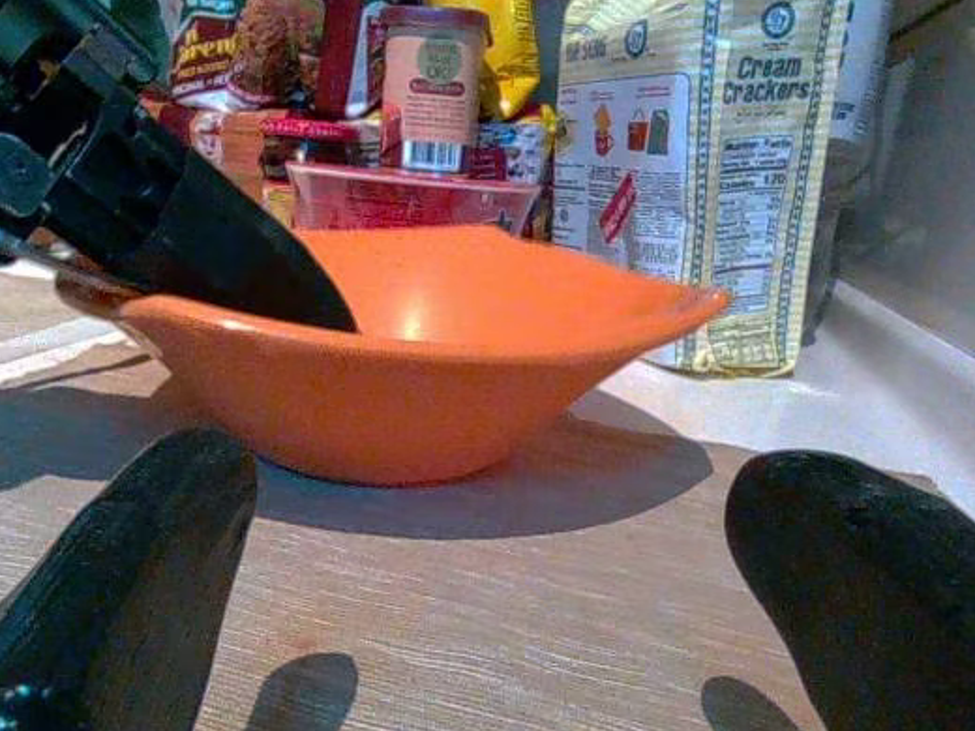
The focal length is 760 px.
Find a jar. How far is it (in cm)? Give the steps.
Pixel: (437, 45)
Edges: (383, 89), (479, 89)
Apparent size = 479 − 383 = 96 px
Physical size ≈ 4.8 cm
Distance = focal length × physical size / apparent size = 760 × 4.8 / 96 = 38.0 cm
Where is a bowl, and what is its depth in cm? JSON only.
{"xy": [428, 355], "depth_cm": 15.0}
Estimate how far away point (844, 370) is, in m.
0.40
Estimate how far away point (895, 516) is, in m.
0.07
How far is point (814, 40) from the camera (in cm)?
32.4
